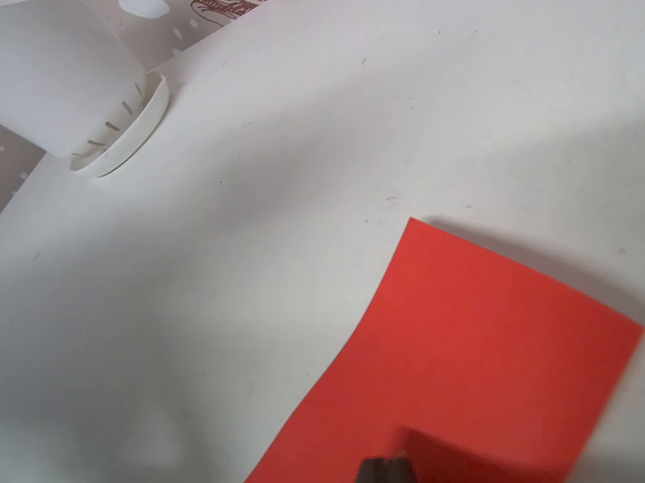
[request] Depth of pixel (101, 80) from the viewer? (in cm) No need to be exact. Answer in JSON.
[reply] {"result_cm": 35}
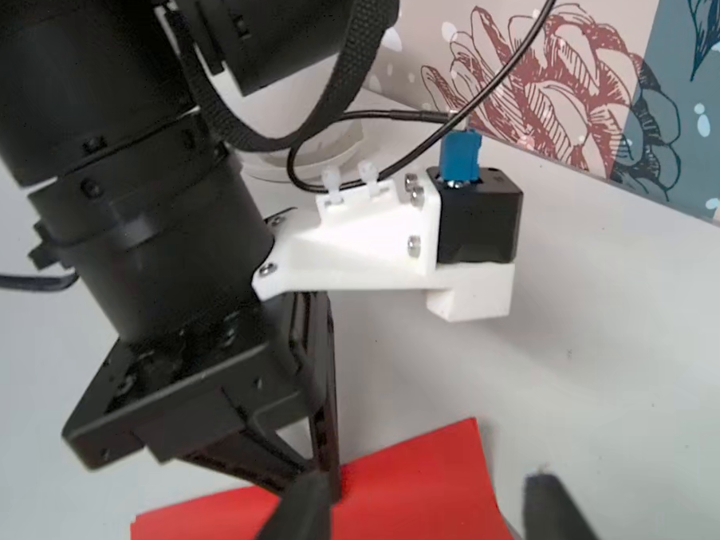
[request] Depth of pixel (360, 210) from the viewer? (in cm) No need to be exact. Answer in JSON.
[reply] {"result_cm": 19}
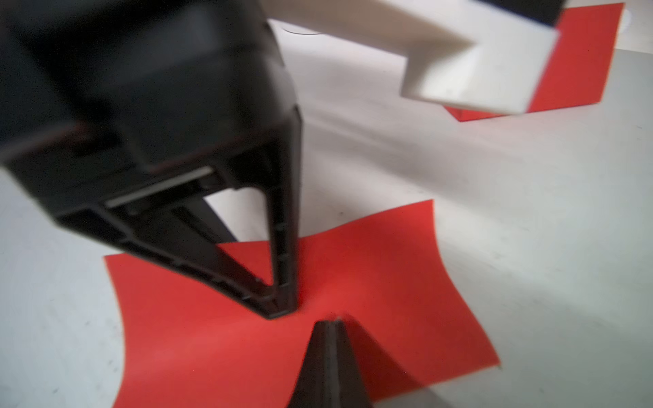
[request] Depth of pixel (129, 295) from the viewer? (in cm) No need to be exact. Answer in JSON.
[reply] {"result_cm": 11}
